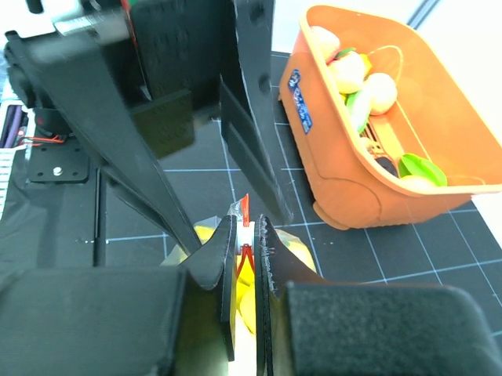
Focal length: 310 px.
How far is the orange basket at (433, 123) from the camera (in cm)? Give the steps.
Actual span ≈ 28.9 cm
Opposite edges: (294, 136), (457, 86)
Span in the image = √((457 − 294)² + (136 − 86)²) = 170 px
Distance from the camera = focal length × actual span / span in the image = 310 × 28.9 / 170 = 52.7 cm
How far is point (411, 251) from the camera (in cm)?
51.9
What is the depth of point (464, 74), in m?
0.668
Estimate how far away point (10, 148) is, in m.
0.406
